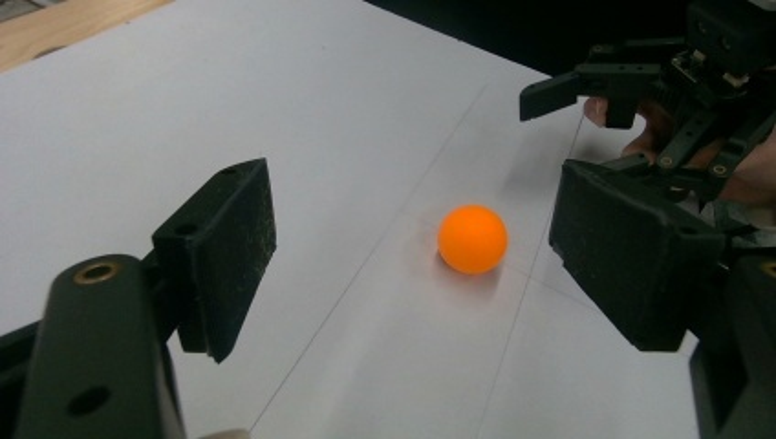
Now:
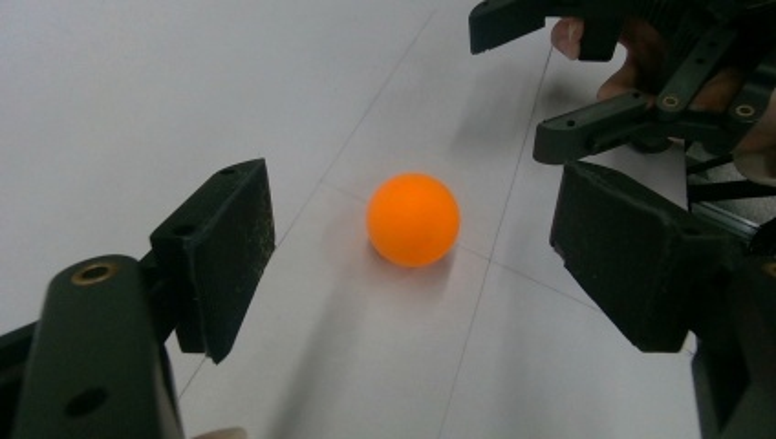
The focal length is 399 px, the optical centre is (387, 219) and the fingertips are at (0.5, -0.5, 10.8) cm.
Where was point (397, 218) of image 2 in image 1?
[462, 235]
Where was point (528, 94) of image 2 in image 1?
[563, 152]
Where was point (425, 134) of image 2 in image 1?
[480, 179]
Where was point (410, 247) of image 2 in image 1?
[469, 259]
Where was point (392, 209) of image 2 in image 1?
[456, 230]
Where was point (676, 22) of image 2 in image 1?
[676, 104]
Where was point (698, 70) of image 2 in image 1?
[687, 140]
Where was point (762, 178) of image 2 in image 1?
[765, 226]
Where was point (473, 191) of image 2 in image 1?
[517, 224]
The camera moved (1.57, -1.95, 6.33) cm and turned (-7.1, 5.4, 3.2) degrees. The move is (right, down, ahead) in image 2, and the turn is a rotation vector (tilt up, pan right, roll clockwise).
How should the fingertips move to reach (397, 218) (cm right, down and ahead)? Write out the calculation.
Same point in image 1: (462, 235)
Lens distortion: small
With the camera's turn undone = (462, 235) rotated by (7.1, -5.4, -3.2) degrees = (423, 182)
Shift in y = 182 - 218 = -36 px
Pixels from centre = 182 - 219 = -37 px
Depth = (focal length · move down - pixels from centre · move ahead) / shift = (399 · (-1.95) - (-37) · 6.33) / (-36) = (-778.05 - (-234.21)) / (-36) = -543.84 / (-36) = 15.1 cm
Right of the camera = (x - centre x) · depth / focal length = (397 - 387) · 15.1 / 399 = 0.4 cm
Down from the camera = (y - centre y) · depth / focal length = (218 - 219) · 15.1 / 399 = 0.0 cm
From the fingertips = (right, down, depth) - fingertips = (0.4, 0.0, 15.1) - (0.5, -0.5, 10.8) = (-0.1, 0.5, 4.3) cm
Would closing now pinch that exact spot? no
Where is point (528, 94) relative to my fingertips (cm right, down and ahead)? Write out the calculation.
Same point in image 1: (563, 152)
Lens distortion: small
With the camera's turn undone = (563, 152) rotated by (7.1, -5.4, -3.2) degrees = (519, 94)
Shift in x = 519 - 528 = -9 px, too small to triangulate
Depth ≈ 27.6 cm
Right of the camera ≈ 9.8 cm
Down from the camera ≈ -8.8 cm
From the fingertips = (right, down, depth) - fingertips = (9.8, -8.8, 27.6) - (0.5, -0.5, 10.8) = (9.3, -8.3, 16.8) cm
Would closing now pinch that exact spot? no
